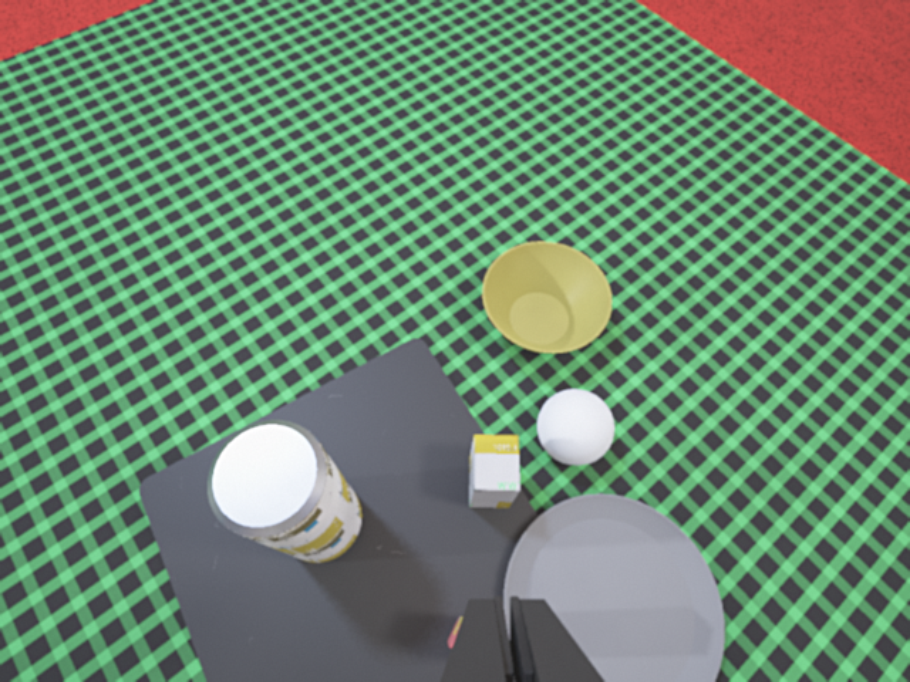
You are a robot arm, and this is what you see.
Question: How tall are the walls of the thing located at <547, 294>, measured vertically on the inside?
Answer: Roughly 3.6 cm

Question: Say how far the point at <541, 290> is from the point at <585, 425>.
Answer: Roughly 13.6 cm

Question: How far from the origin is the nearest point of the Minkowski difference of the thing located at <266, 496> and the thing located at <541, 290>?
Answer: Roughly 14.5 cm

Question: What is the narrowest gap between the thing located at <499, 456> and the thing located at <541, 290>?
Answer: Roughly 7.0 cm

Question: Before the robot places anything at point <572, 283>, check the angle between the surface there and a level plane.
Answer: Roughly 56°

